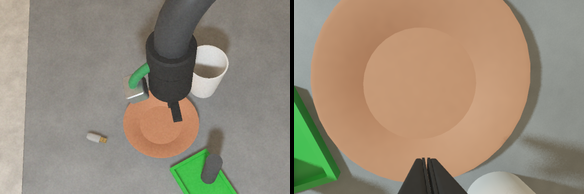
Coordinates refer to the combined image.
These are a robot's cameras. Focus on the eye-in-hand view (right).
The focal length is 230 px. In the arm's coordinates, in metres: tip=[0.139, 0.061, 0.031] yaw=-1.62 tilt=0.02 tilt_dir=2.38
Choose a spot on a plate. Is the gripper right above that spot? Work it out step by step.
Plate: at (420, 82)
Where the gripper would land: (417, 106)
Gap right in the image ≈ 0.001 m
Gap up in the image ≈ 0.018 m
Image right, in the arm's axes = (cos(yaw), sin(yaw)) = (cos(-1.62), sin(-1.62)) = (-0.049, -0.999)
Image up, in the arm's axes = (-sin(yaw), cos(yaw)) = (0.999, -0.049)
Move = gap right * image right + gap up * image up = 0.001 * (-0.049, -0.999) + 0.018 * (0.999, -0.049) = (0.018, -0.002) m
New position = tip + move = (0.139, 0.061) + (0.018, -0.002) = (0.157, 0.059) m
Length of the move = sqrt(0.018^2 + (-0.002)^2) = 0.018 m
Lined up (within 0.02 m)? 0.018 < 0.02, so yes
